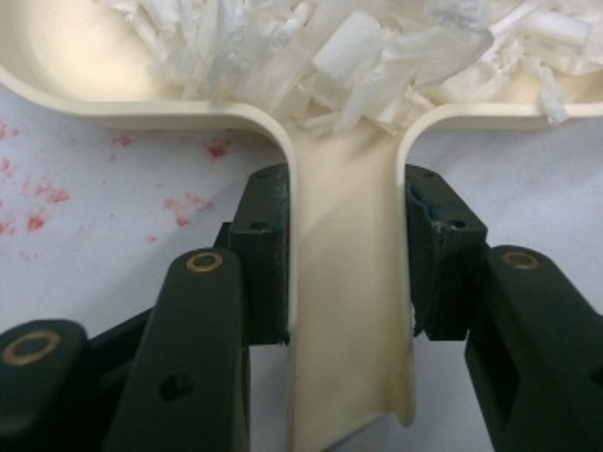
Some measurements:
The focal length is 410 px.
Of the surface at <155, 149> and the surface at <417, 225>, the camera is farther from the surface at <155, 149>.
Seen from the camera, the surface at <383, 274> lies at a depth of 9.4 centimeters.
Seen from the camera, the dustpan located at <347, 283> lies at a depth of 9.4 centimeters.
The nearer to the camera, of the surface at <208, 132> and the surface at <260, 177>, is the surface at <260, 177>.
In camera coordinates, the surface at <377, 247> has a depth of 9.5 centimeters.
